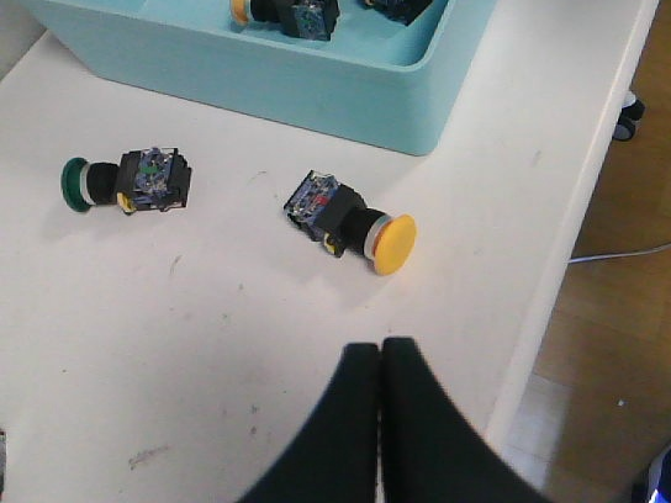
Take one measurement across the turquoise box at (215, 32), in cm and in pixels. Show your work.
True span: about 28.9 cm
Edge pixels: (54, 32), (481, 32)
Apparent span = 481 - 54 = 427 px
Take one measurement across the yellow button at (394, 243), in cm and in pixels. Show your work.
True span: about 3.5 cm
Edge pixels: (380, 272), (408, 216)
Apparent span = sqrt((408 - 380)^2 + (272 - 216)^2) = 63 px
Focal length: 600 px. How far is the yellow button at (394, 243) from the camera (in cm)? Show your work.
Distance = focal length * true span / apparent span = 600 * 3.5 / 63 = 33.3 cm
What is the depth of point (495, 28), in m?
0.43
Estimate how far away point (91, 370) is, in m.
0.37
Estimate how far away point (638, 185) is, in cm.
123.9
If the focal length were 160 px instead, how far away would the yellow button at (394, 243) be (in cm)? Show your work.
Distance = focal length * true span / apparent span = 160 * 3.5 / 63 = 8.9 cm
